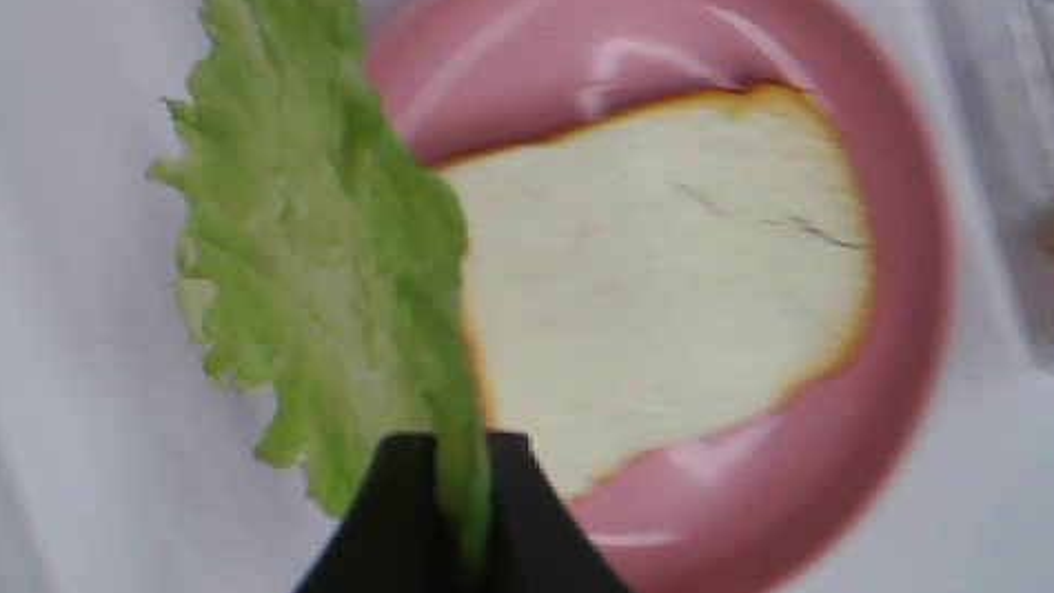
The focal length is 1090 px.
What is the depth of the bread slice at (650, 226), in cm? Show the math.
Physical span ≈ 9.6 cm
Edge pixels: (617, 115), (711, 431)
Apparent span = sqrt((711 - 617)^2 + (431 - 115)^2) = 330 px
Depth = focal length * physical span / apparent span = 1090 * 9.6 / 330 = 31.7 cm
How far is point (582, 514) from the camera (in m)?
0.332
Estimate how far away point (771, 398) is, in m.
0.325
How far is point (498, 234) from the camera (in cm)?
30.9
